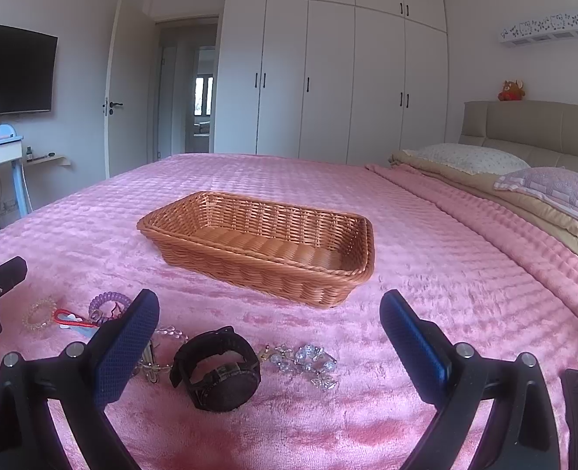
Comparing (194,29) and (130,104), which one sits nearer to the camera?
(130,104)

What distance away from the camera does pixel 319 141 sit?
210.5 centimetres

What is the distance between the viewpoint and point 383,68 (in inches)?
73.21

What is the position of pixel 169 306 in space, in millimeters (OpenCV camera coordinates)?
(-123, 76, 254)

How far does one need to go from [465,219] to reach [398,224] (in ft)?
0.856

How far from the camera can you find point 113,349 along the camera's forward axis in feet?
0.203

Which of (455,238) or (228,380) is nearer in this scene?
(228,380)

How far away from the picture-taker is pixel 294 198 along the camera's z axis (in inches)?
26.74

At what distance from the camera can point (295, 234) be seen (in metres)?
0.418

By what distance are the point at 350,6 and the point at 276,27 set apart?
697mm

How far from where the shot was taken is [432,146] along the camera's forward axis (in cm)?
132.3

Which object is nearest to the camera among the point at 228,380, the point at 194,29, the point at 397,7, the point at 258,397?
the point at 228,380

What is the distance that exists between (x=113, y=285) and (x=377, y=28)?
2.530m

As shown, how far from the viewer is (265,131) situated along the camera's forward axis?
205.4 cm

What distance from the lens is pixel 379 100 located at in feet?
6.468

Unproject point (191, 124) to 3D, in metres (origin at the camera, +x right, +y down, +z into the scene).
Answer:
(-1.556, -1.775, 3.853)

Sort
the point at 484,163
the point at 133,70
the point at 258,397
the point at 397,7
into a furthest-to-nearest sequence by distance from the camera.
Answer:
the point at 133,70
the point at 397,7
the point at 484,163
the point at 258,397

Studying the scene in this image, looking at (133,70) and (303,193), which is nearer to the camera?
(303,193)

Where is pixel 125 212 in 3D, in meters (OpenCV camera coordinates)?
(-0.335, -0.044, 0.479)

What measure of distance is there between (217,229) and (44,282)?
287mm

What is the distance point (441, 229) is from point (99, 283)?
2.240 ft

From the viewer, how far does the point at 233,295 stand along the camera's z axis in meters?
0.290

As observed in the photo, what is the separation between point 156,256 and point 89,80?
2.164m
